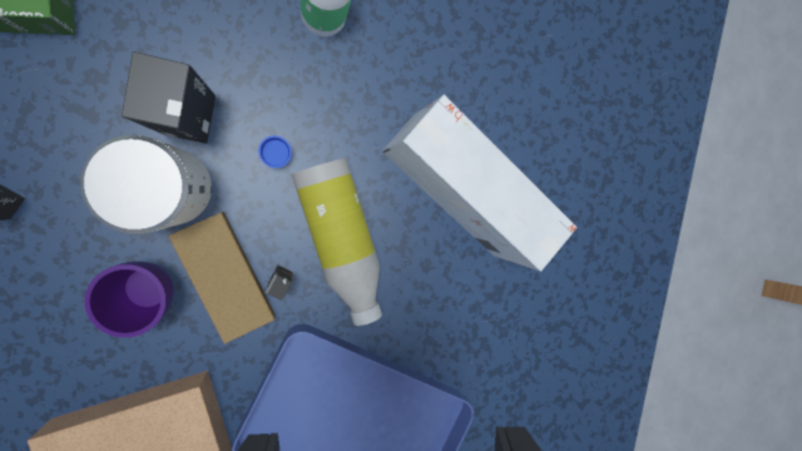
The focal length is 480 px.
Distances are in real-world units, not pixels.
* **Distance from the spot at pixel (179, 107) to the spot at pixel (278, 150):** 5.2 inches
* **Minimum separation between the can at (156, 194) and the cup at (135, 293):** 1.3 inches
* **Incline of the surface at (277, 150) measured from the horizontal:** 1°
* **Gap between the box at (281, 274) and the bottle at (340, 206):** 1.2 inches
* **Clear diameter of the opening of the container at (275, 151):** 1.1 inches
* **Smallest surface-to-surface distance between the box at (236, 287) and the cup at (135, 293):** 0.6 inches
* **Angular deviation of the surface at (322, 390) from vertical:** 90°
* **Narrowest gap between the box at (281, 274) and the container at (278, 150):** 3.8 inches
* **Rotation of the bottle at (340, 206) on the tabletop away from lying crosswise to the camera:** 73°
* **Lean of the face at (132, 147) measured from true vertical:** 89°
